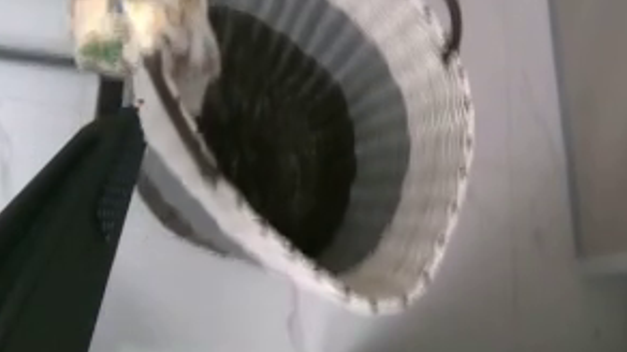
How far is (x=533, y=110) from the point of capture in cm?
140.0

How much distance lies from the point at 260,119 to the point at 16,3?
1.344 ft

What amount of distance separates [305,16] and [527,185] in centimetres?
64.4

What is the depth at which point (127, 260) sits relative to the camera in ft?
3.45

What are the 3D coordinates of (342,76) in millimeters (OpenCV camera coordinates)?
(44, -146, 1007)

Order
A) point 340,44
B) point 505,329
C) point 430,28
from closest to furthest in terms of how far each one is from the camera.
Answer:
point 430,28
point 340,44
point 505,329

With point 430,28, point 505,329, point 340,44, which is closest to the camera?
point 430,28

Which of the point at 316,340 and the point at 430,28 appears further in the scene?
the point at 316,340

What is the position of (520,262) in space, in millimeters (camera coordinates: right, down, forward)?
(400, 167, 1322)

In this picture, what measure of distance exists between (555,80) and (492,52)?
16.4 cm

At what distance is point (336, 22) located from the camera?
918 mm

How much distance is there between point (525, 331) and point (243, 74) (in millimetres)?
711

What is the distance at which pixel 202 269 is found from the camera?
1.09 meters

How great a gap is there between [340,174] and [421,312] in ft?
1.08

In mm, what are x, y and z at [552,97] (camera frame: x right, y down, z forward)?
(506, -165, 1428)

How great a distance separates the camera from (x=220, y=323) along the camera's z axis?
109.2cm

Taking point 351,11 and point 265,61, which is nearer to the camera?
point 351,11

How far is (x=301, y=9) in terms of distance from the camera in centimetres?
94.6

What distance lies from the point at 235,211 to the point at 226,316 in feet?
1.51

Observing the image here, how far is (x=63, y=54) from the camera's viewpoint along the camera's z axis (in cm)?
106.3

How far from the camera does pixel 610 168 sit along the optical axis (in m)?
1.31

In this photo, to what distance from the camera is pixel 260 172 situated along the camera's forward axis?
113.1 cm
